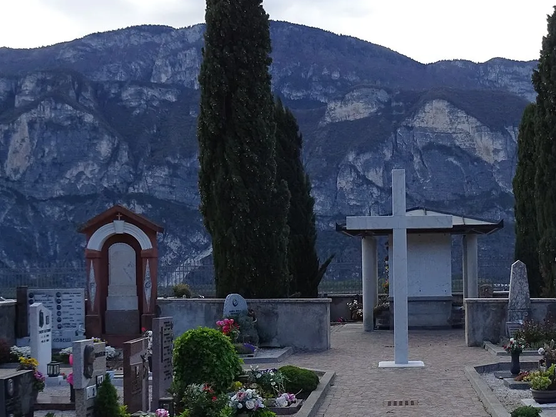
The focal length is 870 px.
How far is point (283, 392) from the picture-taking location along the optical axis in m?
13.6

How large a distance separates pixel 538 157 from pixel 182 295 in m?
13.1

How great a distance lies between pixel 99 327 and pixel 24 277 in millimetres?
9638

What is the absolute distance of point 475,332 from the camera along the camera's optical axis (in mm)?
23191

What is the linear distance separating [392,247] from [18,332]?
31.5 ft

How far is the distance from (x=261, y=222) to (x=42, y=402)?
40.5 ft

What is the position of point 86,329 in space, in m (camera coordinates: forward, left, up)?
(23.67, 5.01, -3.23)

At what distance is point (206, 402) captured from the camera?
9575mm

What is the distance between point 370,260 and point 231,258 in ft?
19.0

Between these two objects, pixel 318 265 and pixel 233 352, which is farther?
pixel 318 265

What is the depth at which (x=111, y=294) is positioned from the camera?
2395 cm

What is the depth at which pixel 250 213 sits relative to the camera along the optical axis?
25.7 meters

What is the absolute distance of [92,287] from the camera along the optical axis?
2385 cm

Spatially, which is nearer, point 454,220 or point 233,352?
point 233,352

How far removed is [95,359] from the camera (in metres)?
13.7

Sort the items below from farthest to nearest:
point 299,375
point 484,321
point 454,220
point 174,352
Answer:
1. point 454,220
2. point 484,321
3. point 299,375
4. point 174,352

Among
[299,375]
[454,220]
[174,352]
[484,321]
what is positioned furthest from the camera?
[454,220]

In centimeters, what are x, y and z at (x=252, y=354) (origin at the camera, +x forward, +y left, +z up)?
(2067, 60, -347)

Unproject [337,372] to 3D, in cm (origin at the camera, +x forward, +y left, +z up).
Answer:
(1804, -126, -346)

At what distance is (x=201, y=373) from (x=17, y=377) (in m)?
2.99

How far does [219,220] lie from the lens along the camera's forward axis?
25.9m

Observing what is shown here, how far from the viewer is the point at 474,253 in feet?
100

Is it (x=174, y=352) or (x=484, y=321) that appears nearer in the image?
(x=174, y=352)
